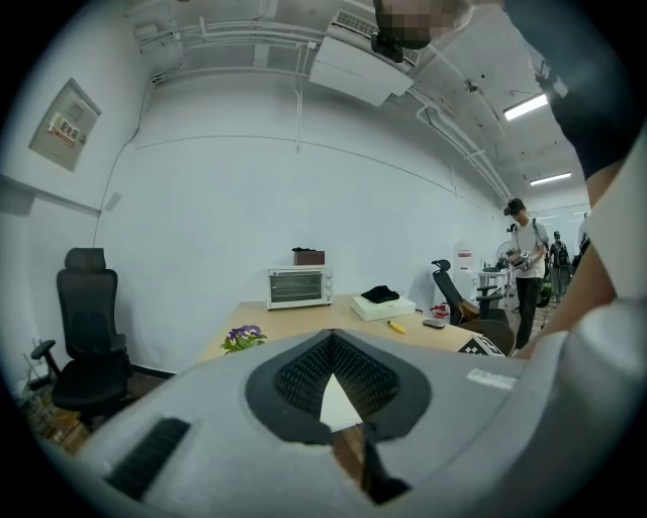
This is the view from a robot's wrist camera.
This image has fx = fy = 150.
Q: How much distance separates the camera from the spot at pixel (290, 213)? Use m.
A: 1.146
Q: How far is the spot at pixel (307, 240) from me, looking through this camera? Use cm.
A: 118.9
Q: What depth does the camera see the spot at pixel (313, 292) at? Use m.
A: 0.939
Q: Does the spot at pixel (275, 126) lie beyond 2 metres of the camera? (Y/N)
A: N
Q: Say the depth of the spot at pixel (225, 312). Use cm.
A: 97.2
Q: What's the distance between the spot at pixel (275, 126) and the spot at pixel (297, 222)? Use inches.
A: 36.9
